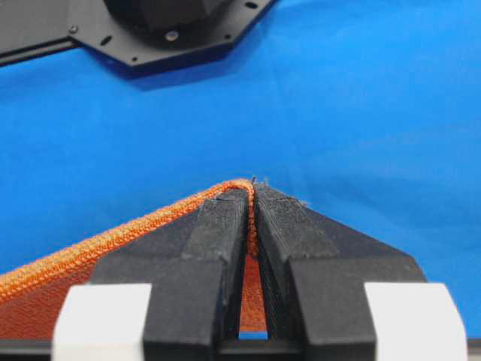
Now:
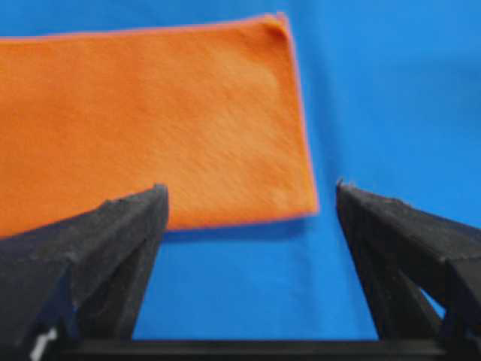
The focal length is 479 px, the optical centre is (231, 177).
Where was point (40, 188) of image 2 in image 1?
out of view
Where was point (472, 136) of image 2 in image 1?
out of view
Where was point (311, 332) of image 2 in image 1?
out of view
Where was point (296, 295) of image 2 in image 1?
out of view
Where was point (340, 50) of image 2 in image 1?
out of view
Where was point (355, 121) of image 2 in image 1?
out of view
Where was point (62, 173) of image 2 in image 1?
out of view
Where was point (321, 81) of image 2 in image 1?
out of view
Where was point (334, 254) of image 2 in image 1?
out of view
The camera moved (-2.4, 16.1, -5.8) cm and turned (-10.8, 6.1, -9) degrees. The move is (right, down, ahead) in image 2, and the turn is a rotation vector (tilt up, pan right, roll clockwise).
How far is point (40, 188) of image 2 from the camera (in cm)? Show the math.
Match in image 1: out of view, so can't triangulate
Depth ≈ 29.9 cm
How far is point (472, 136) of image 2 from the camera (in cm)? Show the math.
Match in image 1: out of view, so can't triangulate
Depth ≈ 31.8 cm
